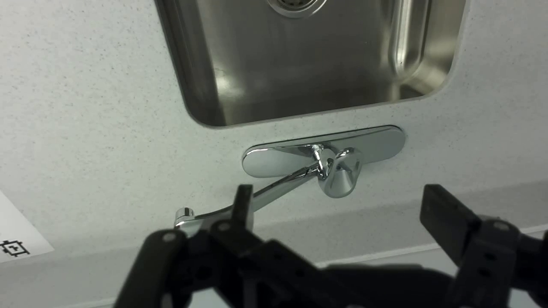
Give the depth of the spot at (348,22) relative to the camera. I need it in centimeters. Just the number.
54.2
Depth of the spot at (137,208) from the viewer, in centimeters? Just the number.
51.5
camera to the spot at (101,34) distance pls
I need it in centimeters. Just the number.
36.5
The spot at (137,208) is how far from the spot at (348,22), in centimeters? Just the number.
47.6
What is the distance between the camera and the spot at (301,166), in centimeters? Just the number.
49.3
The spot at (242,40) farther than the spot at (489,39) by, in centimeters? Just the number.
11.4
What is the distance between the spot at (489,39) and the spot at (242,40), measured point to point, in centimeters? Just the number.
36.7
